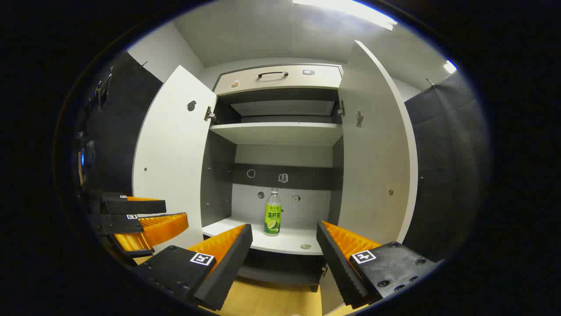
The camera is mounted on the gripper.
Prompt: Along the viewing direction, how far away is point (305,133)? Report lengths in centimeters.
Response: Roughly 47.5 centimeters from the viewpoint.

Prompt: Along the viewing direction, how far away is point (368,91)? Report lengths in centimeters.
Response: Roughly 19.5 centimeters from the viewpoint.

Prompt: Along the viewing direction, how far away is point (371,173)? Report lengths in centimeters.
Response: Roughly 20.7 centimeters from the viewpoint.

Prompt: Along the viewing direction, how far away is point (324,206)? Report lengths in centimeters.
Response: Roughly 56.8 centimeters from the viewpoint.

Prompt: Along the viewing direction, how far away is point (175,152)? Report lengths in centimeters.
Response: Roughly 31.0 centimeters from the viewpoint.

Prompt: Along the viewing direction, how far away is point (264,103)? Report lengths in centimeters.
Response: Roughly 54.9 centimeters from the viewpoint.

